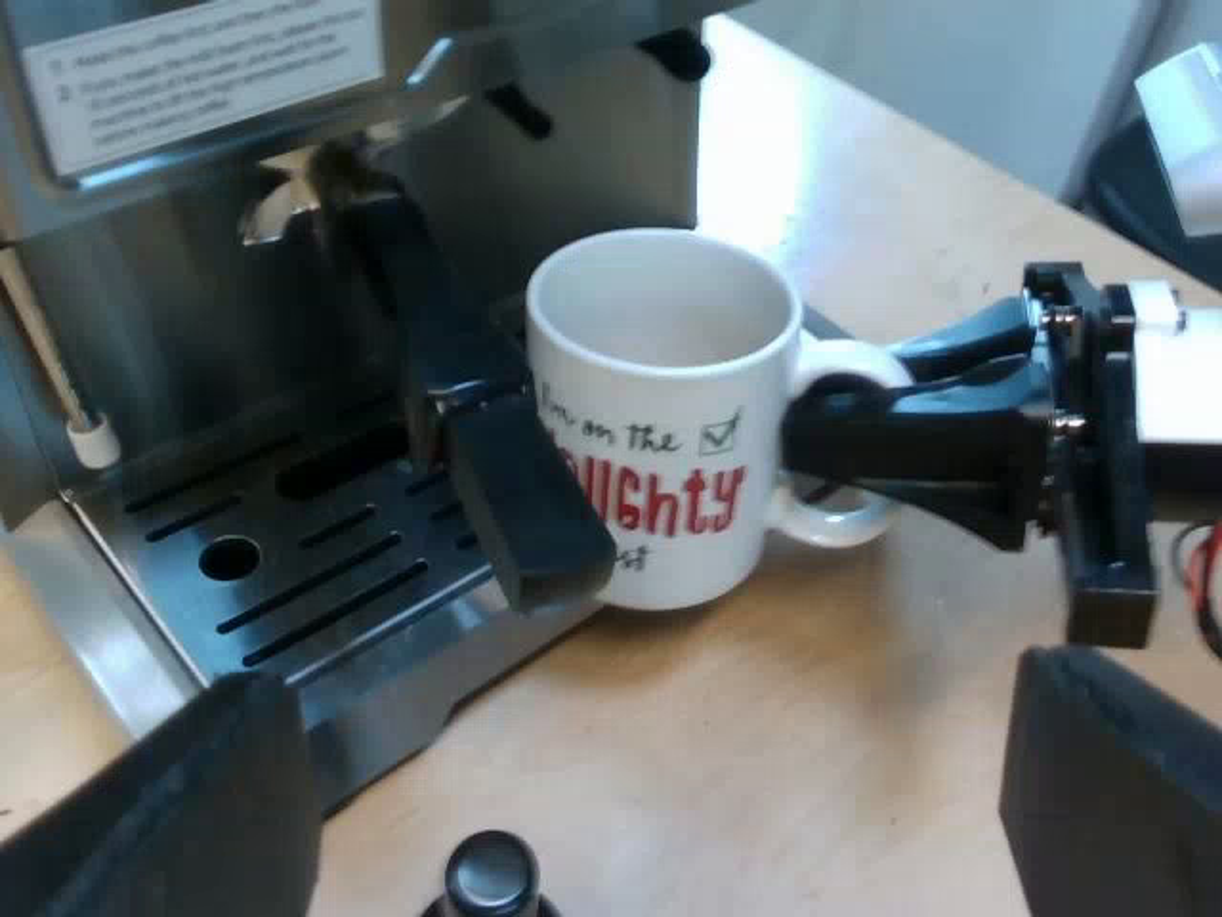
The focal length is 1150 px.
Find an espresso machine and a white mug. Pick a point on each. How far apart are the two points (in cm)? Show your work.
Espresso machine: pixel (281, 211), depth ≈ 32.9 cm
White mug: pixel (673, 352), depth ≈ 38.3 cm
Gap across the image ≈ 11.8 cm
Depth gap = 38.3 − 32.9 = 5.4 cm
Straight-line distance = √(gap across the image² + depth gap²) = √(11.8² + 5.4²) = 13.0 cm
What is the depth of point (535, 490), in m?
0.226
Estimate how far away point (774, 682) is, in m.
0.432
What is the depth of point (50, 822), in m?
0.087
